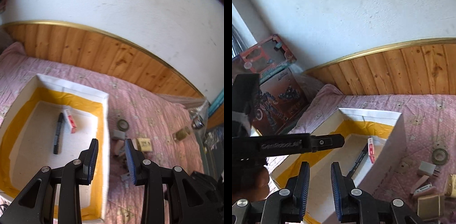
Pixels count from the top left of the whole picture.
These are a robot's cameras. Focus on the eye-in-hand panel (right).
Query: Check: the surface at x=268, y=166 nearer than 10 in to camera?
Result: no
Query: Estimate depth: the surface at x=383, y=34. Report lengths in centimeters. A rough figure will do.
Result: Around 50 cm.
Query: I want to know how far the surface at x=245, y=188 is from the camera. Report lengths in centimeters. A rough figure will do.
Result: That's 11 cm.
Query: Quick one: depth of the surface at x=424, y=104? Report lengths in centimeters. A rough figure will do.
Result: That's 49 cm.
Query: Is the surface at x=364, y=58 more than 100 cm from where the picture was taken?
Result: no
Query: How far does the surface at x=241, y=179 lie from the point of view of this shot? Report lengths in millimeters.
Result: Maybe 106 mm.
